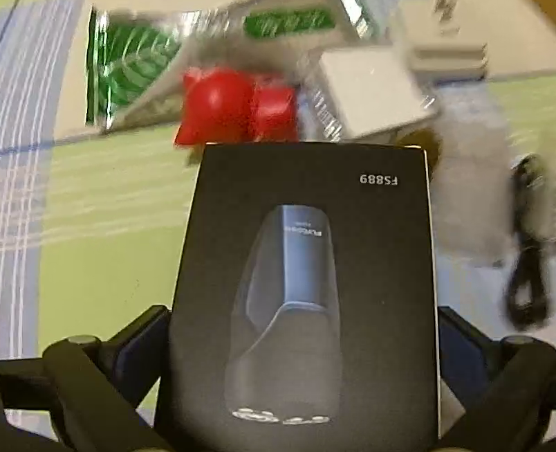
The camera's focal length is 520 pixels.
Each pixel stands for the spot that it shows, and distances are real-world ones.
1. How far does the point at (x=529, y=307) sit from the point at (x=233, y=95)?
7.5 inches.
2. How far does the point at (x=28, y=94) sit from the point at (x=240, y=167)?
9.5 inches.
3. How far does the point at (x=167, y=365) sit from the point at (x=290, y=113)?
7.1 inches.
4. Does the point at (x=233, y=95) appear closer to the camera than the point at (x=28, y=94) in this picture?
Yes.
